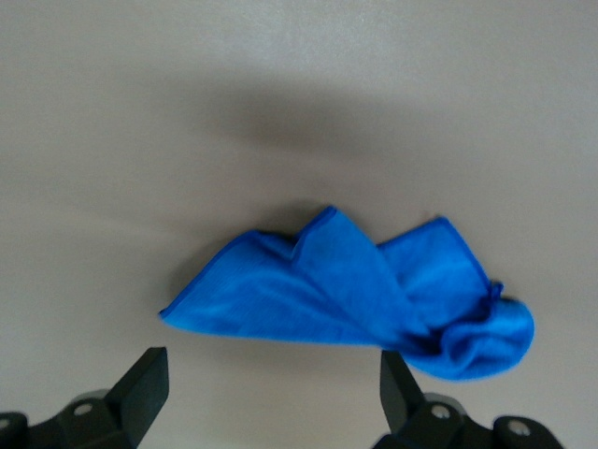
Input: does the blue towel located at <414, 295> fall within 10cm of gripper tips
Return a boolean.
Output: false
